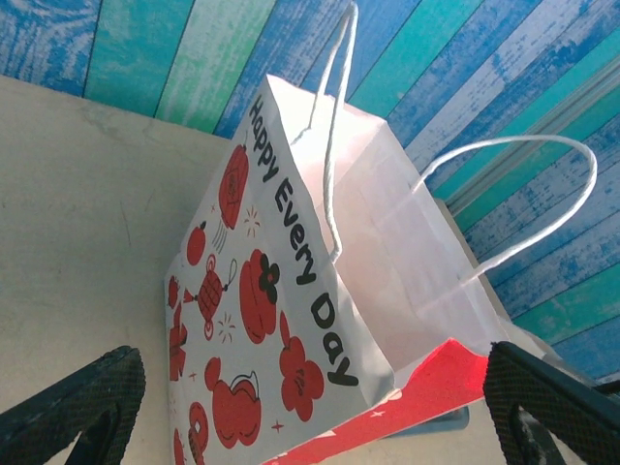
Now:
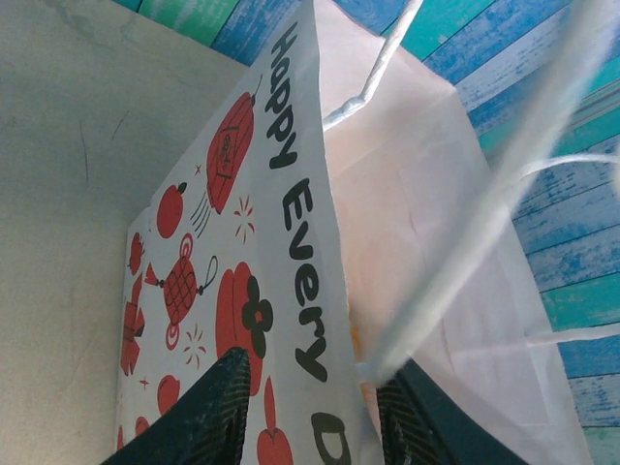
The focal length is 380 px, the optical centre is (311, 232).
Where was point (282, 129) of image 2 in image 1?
[267, 157]
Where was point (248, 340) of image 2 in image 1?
[265, 298]
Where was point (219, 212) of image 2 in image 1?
[233, 228]
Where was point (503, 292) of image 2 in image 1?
[444, 250]
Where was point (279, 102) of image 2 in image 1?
[261, 142]
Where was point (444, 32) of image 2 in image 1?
[400, 89]
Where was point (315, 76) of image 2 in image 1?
[279, 123]
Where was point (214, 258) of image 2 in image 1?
[233, 260]
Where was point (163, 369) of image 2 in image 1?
[206, 357]
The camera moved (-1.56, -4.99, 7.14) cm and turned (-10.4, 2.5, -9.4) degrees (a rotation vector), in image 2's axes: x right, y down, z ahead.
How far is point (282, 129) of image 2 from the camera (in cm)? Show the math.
Same point in image 1: (267, 157)
Lens distortion: small
With the camera's turn undone = (267, 157) rotated by (10.4, -2.5, 9.4) degrees = (267, 73)
Disparity in y = 73 - 129 = -56 px
Pixels from centre = 73 - 232 = -159 px
Depth = (focal length × move down - pixels from centre × move ahead) / disparity = (380 × (-4.99) - (-159) × 7.14) / (-56) = (-1896.2 - (-1135.26)) / (-56) = -760.94 / (-56) = 13.6 cm
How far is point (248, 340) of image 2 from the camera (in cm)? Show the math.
Same point in image 1: (265, 298)
Lens distortion: small
With the camera's turn undone = (265, 298) rotated by (10.4, -2.5, 9.4) degrees = (244, 219)
Disparity in y = 219 - 340 = -121 px
Pixels from centre = 219 - 232 = -13 px
Depth = (focal length × move down - pixels from centre × move ahead) / disparity = (380 × (-4.99) - (-13) × 7.14) / (-121) = (-1896.2 - (-92.82)) / (-121) = -1803.38 / (-121) = 14.9 cm
